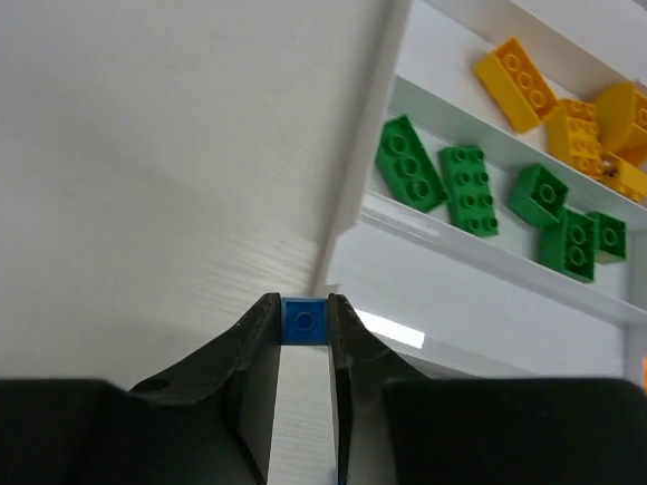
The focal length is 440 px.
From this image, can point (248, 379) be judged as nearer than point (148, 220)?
Yes

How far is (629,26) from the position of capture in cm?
42.6

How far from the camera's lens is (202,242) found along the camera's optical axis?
0.763 ft

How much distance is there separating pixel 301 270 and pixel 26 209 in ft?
0.455

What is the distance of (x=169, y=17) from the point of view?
25.1 cm

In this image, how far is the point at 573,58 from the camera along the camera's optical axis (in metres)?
0.336

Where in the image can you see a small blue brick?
[303, 320]

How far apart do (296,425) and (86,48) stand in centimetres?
22.8

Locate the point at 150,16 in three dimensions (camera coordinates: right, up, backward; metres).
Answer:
(-0.097, 0.127, -0.247)

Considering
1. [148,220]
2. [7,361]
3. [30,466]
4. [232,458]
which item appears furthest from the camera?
[148,220]

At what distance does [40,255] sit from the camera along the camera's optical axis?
0.204m

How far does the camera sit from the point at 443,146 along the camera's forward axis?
0.992 feet

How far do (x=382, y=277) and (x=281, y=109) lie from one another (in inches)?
4.65

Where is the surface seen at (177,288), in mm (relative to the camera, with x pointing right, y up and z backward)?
(-74, -23, -223)

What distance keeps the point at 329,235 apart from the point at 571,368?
0.672ft

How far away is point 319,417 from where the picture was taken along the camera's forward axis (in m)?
0.236

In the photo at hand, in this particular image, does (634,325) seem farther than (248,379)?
Yes

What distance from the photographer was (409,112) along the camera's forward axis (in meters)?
0.287
